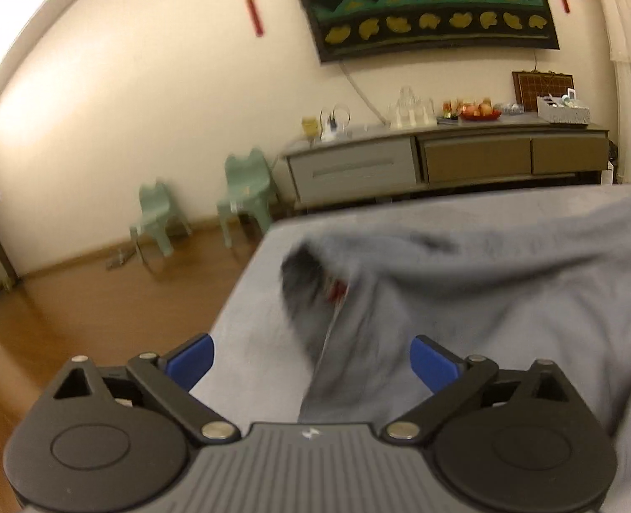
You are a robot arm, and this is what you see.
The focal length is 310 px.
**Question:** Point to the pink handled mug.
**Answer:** Not in view

**Question:** Determine the distance from pixel (164, 299) to pixel (157, 164). (in feet) A rough figure will do.
**Answer:** 4 ft

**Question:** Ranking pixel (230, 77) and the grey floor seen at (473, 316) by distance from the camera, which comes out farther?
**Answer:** Not in view

**Question:** What's the depth to pixel (357, 190)? (in feet) A rough figure will do.
**Answer:** 5 ft

**Question:** Give the pixel coordinates of a wooden floor.
**Answer:** (101, 317)

**Question:** Where in the image can you see a pale grey table?
**Answer:** (264, 292)

**Question:** Give an estimate of the distance between the long sideboard seen at (456, 158) and pixel (284, 87). (in feet) A rough figure will do.
**Answer:** 3 ft

